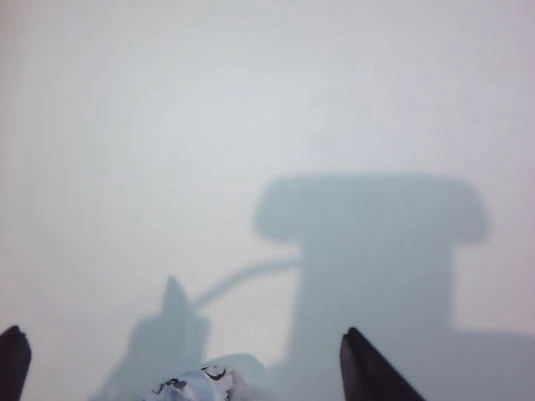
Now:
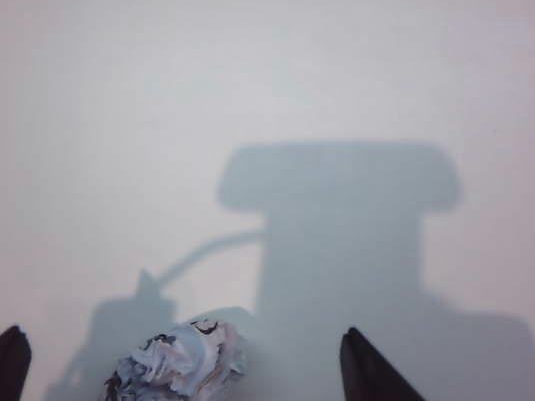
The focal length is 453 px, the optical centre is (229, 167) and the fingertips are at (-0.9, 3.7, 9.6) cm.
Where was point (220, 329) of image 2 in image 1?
[228, 376]
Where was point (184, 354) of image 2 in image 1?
[193, 399]
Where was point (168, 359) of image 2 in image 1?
out of view
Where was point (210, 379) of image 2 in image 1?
out of view
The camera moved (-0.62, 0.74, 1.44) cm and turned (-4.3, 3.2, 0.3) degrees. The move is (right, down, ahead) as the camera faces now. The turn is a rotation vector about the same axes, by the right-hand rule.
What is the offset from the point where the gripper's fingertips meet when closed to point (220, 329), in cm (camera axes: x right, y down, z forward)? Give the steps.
In image 1: (228, 376)
Lens distortion: small
Without the rotation = (228, 376) rotated by (4.3, -3.2, -0.3) degrees = (204, 336)
Shift in x = 204 − 220 = -16 px
Pixels from centre = 204 − 229 = -25 px
Depth = (focal length × move right − pixels from centre × move ahead) / shift = (453 × (-0.62) − (-25) × 1.44) / (-16) = (-280.86 − (-36)) / (-16) = -244.86 / (-16) = 15.3 cm
Right of the camera = (x − centre x) × depth / focal length = (220 − 229) × 15.3 / 453 = -0.3 cm
Down from the camera = (y − centre y) × depth / focal length = (329 − 167) × 15.3 / 453 = 5.5 cm
Offset = (right, down, depth) − fingertips = (-0.3, 5.5, 15.3) − (-0.9, 3.7, 9.6) = (0.6, 1.8, 5.7) cm
Between the fingers? no
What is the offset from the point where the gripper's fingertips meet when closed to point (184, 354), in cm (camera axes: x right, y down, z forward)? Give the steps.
In image 1: (193, 399)
Lens distortion: small
Without the rotation = (193, 399) rotated by (4.3, -3.2, -0.3) degrees = (170, 359)
Shift in x = 170 − 184 = -14 px
Pixels from centre = 170 − 229 = -59 px
Depth = (focal length × move right − pixels from centre × move ahead) / shift = (453 × (-0.62) − (-59) × 1.44) / (-14) = (-280.86 − (-84.96)) / (-14) = -195.9 / (-14) = 14.0 cm
Right of the camera = (x − centre x) × depth / focal length = (184 − 229) × 14.0 / 453 = -1.4 cm
Down from the camera = (y − centre y) × depth / focal length = (354 − 167) × 14.0 / 453 = 5.8 cm
Offset = (right, down, depth) − fingertips = (-1.4, 5.8, 14.0) − (-0.9, 3.7, 9.6) = (-0.5, 2.1, 4.4) cm
Between the fingers? no
